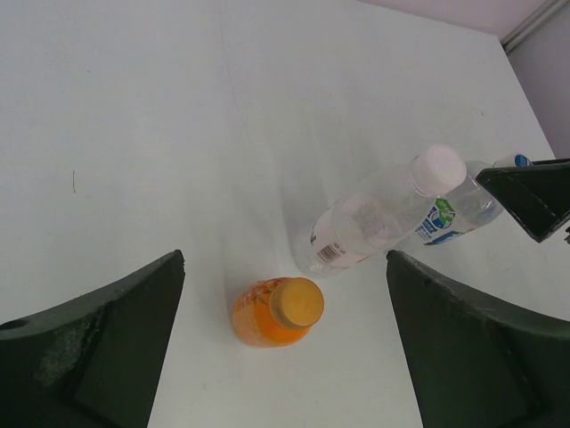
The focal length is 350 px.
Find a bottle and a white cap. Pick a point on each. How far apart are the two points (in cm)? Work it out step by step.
Bottle: at (370, 218), depth: about 28.9 cm
White cap: at (438, 169), depth: about 23.5 cm
Gap in the image plane: about 4.7 cm
Depth gap = 28.9 - 23.5 = 5.4 cm
Total distance = sqrt(gap in the image plane^2 + depth gap^2) = sqrt(4.7^2 + 5.4^2) = 7.2 cm
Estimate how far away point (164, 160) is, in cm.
40.4
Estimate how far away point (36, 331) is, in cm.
6.7
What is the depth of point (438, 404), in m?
0.099
